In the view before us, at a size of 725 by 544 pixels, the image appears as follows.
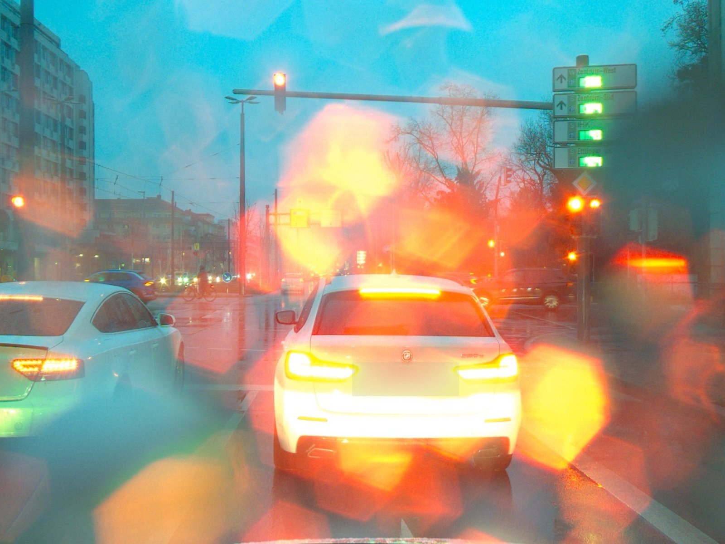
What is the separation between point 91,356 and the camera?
17.5 ft

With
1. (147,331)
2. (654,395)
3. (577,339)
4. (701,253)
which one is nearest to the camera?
(577,339)

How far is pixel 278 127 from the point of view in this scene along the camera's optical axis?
6794 centimetres

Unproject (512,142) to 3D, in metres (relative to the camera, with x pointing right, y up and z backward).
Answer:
(3.40, 2.80, -16.68)

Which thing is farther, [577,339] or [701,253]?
[701,253]

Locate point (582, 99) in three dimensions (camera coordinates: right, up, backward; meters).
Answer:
(4.91, 3.67, -16.35)

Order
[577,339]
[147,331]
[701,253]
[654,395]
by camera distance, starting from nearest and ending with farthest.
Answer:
[577,339] < [147,331] < [654,395] < [701,253]

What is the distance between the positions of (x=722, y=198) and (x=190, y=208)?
3627cm

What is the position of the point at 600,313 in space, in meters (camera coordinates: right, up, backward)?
(1.55, -0.25, -4.78)

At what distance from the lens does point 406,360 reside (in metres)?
4.87

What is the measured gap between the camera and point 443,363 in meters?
4.88

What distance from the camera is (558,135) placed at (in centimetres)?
1645

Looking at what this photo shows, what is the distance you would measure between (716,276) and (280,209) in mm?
53368

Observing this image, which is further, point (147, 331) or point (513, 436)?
point (147, 331)

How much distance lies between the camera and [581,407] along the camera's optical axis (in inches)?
192

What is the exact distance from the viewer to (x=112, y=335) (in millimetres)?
5882

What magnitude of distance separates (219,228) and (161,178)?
4.94 metres

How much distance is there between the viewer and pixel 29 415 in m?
4.94

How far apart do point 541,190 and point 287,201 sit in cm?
5352

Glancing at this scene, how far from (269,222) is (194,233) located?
823 inches

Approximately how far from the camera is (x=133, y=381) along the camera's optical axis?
5833 millimetres

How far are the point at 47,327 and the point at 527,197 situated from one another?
43.4 ft

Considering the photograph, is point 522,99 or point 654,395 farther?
point 522,99
